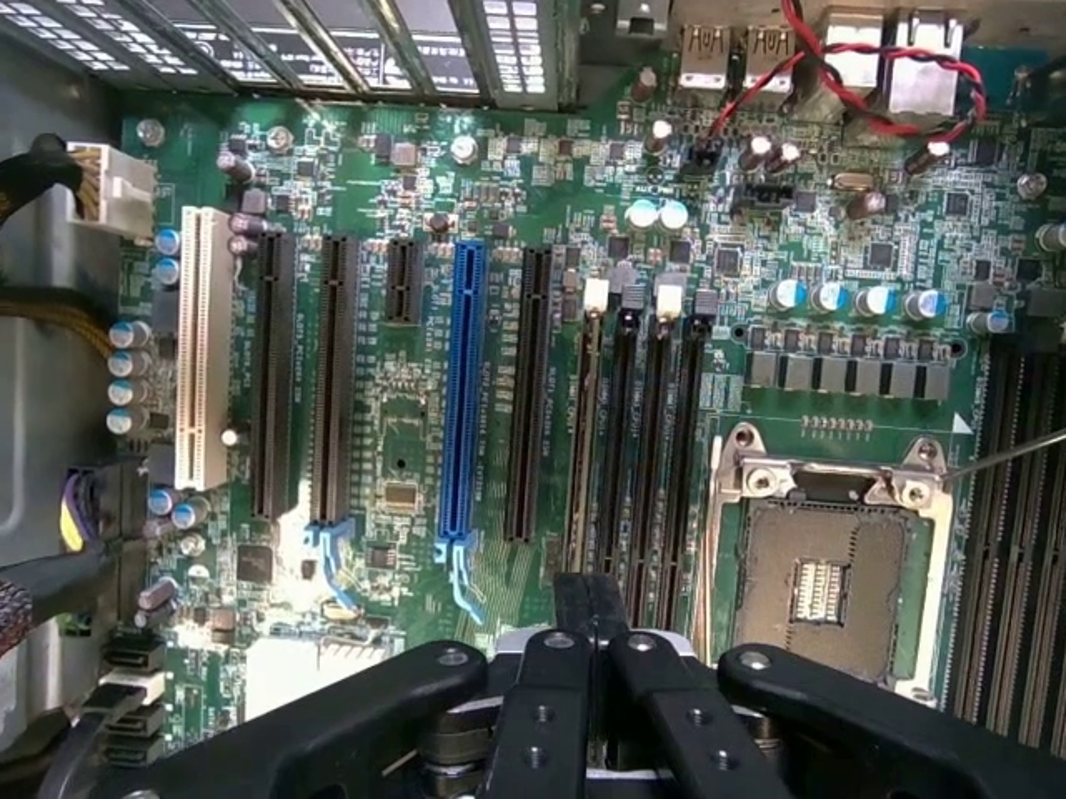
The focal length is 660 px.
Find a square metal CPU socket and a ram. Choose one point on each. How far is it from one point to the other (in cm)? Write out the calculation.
Square metal CPU socket: pixel (828, 566), depth ≈ 20.5 cm
Ram: pixel (585, 450), depth ≈ 20.3 cm
Difference across the image ≈ 8.5 cm
Depth difference = 20.5 - 20.3 = 0.2 cm
Total distance = sqrt(difference across the image^2 + depth difference^2) = sqrt(8.5^2 + 0.2^2) = 8.5 cm
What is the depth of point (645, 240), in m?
0.201
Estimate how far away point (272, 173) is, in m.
0.204
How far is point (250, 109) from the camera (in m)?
0.203
